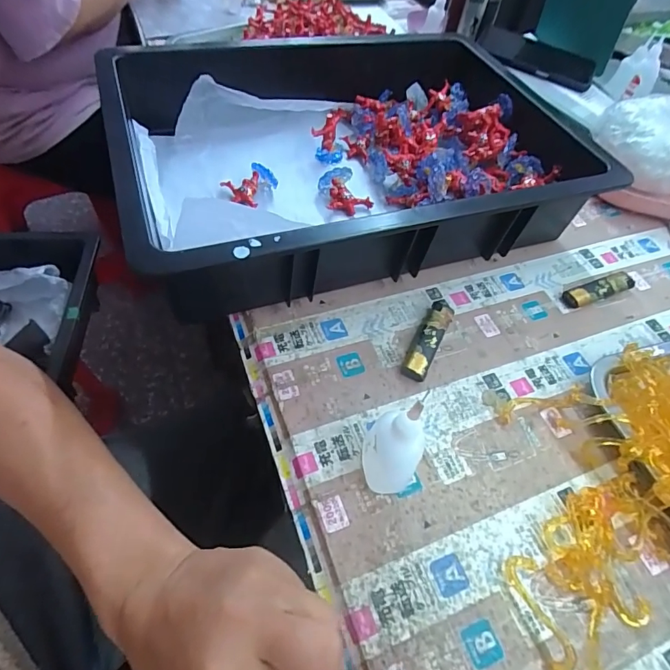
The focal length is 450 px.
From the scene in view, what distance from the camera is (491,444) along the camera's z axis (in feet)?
1.146

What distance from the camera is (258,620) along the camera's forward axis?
217mm

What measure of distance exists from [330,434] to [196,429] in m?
0.827

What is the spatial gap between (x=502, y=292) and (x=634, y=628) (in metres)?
0.257

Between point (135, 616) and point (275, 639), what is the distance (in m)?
0.082

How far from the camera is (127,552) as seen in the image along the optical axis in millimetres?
261

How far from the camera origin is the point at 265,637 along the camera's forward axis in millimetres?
214

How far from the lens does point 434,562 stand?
302 mm

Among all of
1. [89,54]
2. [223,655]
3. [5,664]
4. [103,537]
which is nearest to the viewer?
[223,655]

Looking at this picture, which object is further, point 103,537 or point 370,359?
point 370,359

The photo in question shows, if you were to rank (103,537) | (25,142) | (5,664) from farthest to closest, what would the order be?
(25,142)
(5,664)
(103,537)

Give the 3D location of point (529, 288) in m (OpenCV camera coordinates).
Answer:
(0.186, -0.047, 0.441)

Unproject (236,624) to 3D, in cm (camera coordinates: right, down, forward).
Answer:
(-4.4, 12.6, 21.3)

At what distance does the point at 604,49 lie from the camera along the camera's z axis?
0.603 m

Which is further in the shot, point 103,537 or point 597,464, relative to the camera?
point 597,464

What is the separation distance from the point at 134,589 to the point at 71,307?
429 mm

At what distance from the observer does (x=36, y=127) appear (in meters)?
0.760

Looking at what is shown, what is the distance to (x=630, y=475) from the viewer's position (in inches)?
13.10

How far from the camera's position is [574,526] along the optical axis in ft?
1.052

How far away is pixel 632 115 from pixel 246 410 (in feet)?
2.958

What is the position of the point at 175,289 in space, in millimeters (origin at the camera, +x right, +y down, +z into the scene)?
(-423, -125, 1186)

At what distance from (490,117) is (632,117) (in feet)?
0.504
